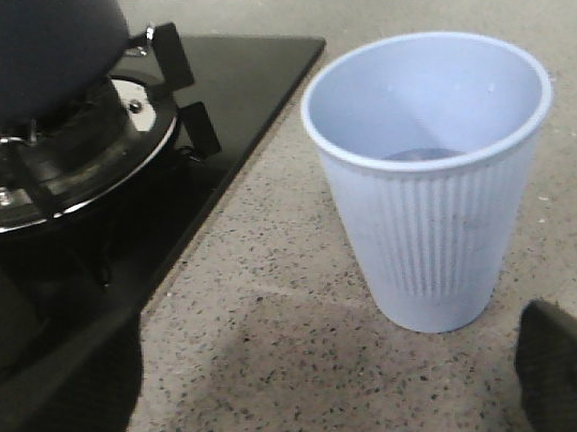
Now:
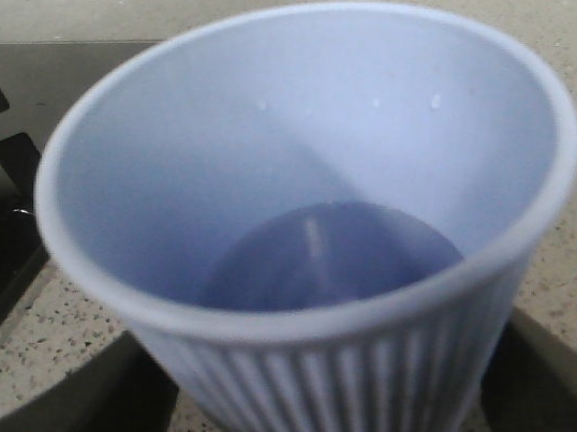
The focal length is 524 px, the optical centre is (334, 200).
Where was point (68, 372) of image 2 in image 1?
[250, 248]
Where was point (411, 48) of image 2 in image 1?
[480, 55]
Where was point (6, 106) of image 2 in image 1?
[192, 82]
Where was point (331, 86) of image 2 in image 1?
[433, 74]
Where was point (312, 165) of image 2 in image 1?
[417, 121]
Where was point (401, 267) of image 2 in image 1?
hidden
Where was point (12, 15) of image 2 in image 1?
[176, 12]
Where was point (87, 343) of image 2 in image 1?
[260, 233]
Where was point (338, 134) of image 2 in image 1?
[434, 103]
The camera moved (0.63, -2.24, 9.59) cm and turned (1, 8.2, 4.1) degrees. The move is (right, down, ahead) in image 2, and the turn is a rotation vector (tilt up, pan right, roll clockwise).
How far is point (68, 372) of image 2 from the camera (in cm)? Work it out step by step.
In image 1: (250, 248)
Lens distortion: small
Corrected for the turn = (250, 248) rotated by (-1, -8.2, -4.1) degrees = (175, 268)
Parallax in x = 175 − 68 = 107 px
Pixels from centre = 175 − 334 = -159 px
Depth = (focal length × move right − pixels from centre × move ahead) / parallax = (524 × 0.63 − (-159) × 9.59) / 107 = (330.12 − (-1524.81)) / 107 = 1854.93 / 107 = 17.3 cm
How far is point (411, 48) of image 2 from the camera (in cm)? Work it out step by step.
In image 1: (480, 55)
Lens distortion: small
Corrected for the turn = (480, 55) rotated by (-1, -8.2, -4.1) degrees = (391, 62)
Parallax in x = 391 − 411 = -20 px
Pixels from centre = 391 − 334 = 57 px
Depth = (focal length × move right − pixels from centre × move ahead) / parallax = (524 × 0.63 − 57 × 9.59) / (-20) = (330.12 − 546.63) / (-20) = -216.51 / (-20) = 10.8 cm
